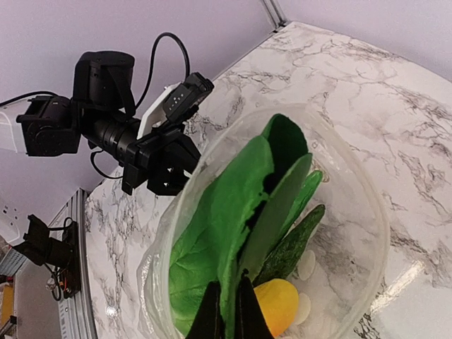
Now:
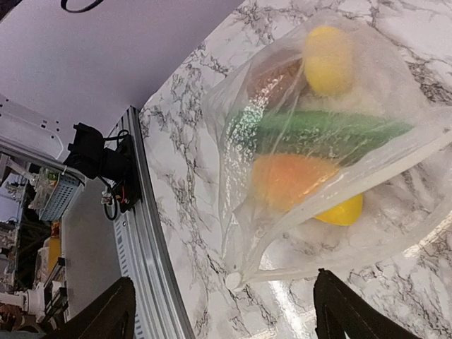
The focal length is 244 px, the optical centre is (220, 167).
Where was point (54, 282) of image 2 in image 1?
[6, 335]
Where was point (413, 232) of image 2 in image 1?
out of view
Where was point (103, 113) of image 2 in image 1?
[54, 191]
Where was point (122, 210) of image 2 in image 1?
[65, 296]
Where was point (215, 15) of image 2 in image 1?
hidden
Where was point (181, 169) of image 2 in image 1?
[111, 278]
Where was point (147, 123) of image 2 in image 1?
[90, 216]
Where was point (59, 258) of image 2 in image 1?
[11, 317]
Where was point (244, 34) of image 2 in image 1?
hidden
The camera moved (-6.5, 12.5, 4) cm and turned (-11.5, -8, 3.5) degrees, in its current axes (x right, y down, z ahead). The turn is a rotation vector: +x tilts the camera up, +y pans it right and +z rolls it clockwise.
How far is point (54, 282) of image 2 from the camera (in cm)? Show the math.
Match in image 1: (6, 335)
Lens distortion: too large to triangulate
Estimated depth: about 66.1 cm
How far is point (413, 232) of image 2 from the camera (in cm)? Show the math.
Match in image 1: out of view, so can't triangulate
Estimated depth: about 16.2 cm
